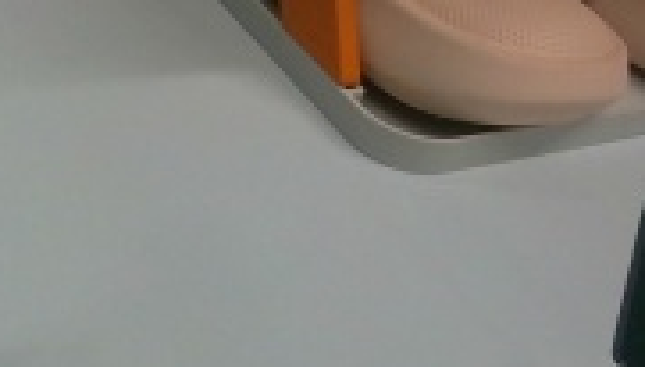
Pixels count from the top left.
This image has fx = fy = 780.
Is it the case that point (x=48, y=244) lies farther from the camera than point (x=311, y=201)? No
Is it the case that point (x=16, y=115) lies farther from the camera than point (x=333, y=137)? No
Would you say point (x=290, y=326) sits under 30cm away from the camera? Yes
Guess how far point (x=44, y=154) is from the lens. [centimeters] 19.5cm
